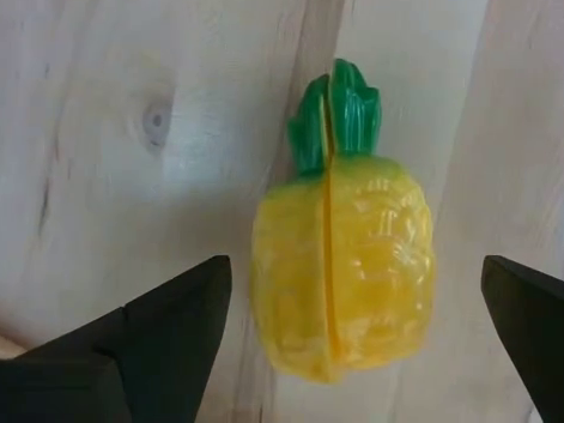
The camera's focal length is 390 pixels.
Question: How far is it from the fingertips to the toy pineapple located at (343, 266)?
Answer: roughly 24 millimetres

